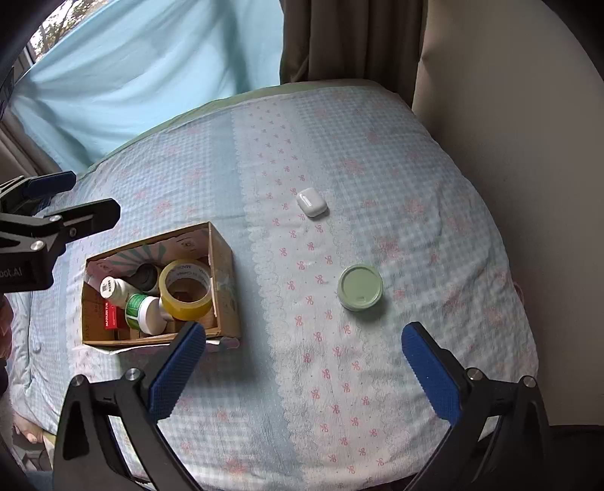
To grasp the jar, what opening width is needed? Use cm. Side to side, the width of the jar is about 6.9 centimetres.
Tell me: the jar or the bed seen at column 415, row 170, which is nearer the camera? Comparing the jar with the bed, the nearer to the camera is the jar.
